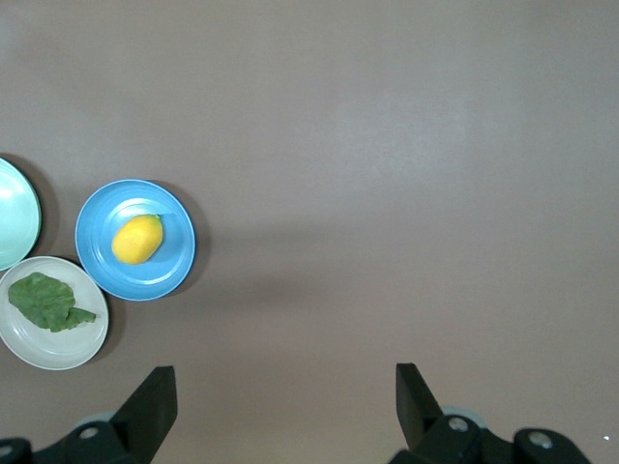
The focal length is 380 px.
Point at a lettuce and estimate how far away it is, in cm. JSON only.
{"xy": [45, 301], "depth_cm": 62.8}
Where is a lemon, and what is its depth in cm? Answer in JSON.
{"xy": [136, 239], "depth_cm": 55.7}
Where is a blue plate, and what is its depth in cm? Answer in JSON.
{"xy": [174, 271], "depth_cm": 61.3}
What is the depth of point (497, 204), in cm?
58.1
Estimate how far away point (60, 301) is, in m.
0.630
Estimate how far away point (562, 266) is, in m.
0.587
